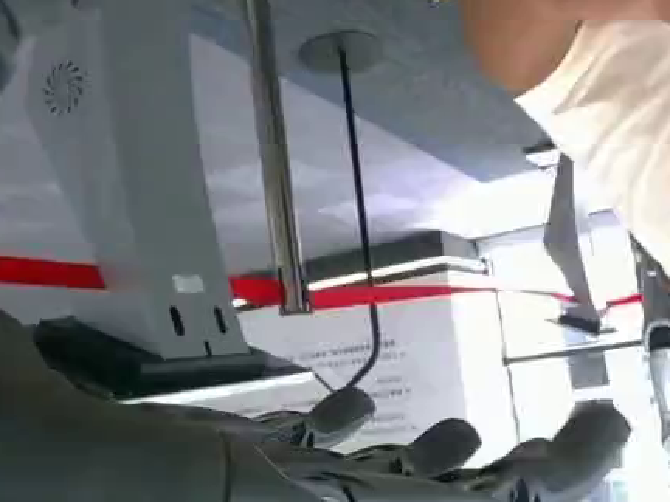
The distance between the lens and the spot at (145, 161) is 1.19 m.
Of the spot at (115, 64) and the spot at (493, 239), the lower depth value goes to the spot at (115, 64).
distance from the spot at (145, 161) to the spot at (493, 239) is roughly 6.03 m
In the real scene, the spot at (115, 64) and the spot at (100, 220) are separated by 0.27 m, point to point.
The camera sees the spot at (100, 220) at a depth of 1.16 m.
In the comparison between the spot at (583, 369) and the spot at (217, 275), the closer to the camera is the spot at (217, 275).
The range from the camera to the spot at (531, 254) is 6.63 m.
